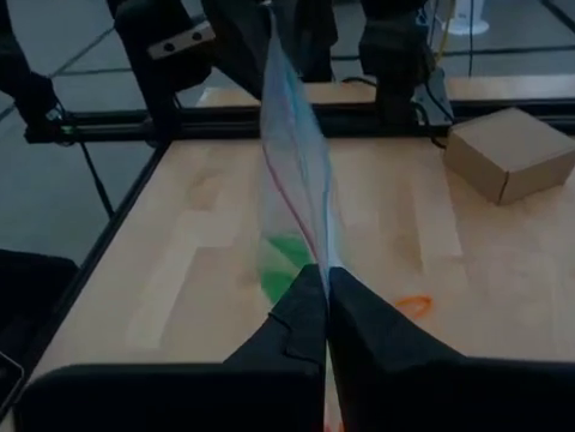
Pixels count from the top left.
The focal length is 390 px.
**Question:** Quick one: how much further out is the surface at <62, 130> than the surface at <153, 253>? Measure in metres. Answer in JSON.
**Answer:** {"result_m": 0.217}

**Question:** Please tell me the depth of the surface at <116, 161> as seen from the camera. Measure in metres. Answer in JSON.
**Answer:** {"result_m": 0.690}

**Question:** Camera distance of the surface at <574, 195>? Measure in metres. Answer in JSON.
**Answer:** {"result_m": 0.462}

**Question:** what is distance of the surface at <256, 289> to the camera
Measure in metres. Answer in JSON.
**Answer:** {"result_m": 0.414}

